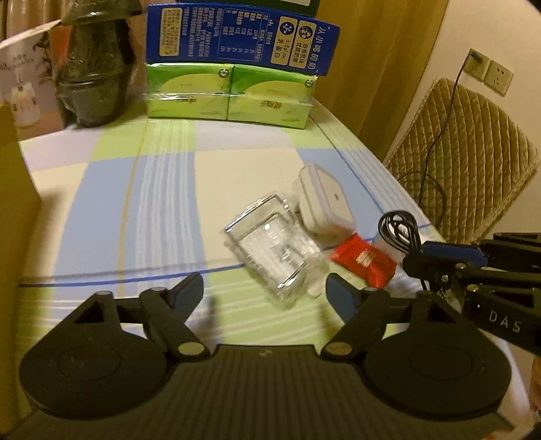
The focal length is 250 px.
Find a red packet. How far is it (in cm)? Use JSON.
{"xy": [363, 259], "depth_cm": 21.7}
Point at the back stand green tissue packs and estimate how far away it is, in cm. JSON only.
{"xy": [230, 94], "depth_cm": 34.8}
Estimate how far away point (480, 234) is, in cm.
50.0
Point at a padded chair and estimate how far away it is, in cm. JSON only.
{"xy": [463, 162], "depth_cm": 54.4}
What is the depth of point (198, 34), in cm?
27.4
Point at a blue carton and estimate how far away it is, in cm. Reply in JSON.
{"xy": [241, 37], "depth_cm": 28.8}
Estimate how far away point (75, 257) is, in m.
0.178
